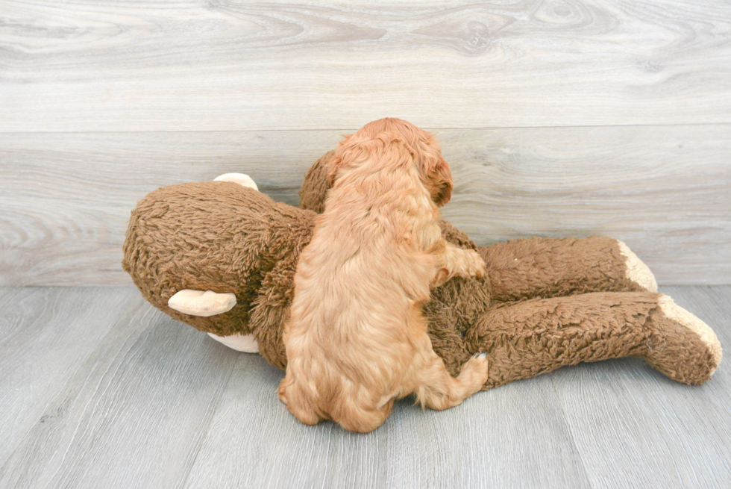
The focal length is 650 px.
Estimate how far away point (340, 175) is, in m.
0.687
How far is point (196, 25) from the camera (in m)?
0.785
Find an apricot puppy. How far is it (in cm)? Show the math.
Location: (375, 284)
Edge pixels: (355, 430), (400, 121)
Apparent size = sqrt((400 - 355)^2 + (430 - 121)^2) = 312 px
Actual size: about 31.4 cm
Distance = focal length * actual size / apparent size = 650 * 31.4 / 312 = 65.4 cm
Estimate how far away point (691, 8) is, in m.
0.765
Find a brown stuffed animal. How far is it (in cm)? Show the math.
Location: (467, 317)
Edge pixels: (127, 241), (717, 340)
Apparent size = sqrt((717 - 127)^2 + (340 - 241)^2) = 598 px
Actual size: about 66.5 cm
Distance = focal length * actual size / apparent size = 650 * 66.5 / 598 = 72.3 cm
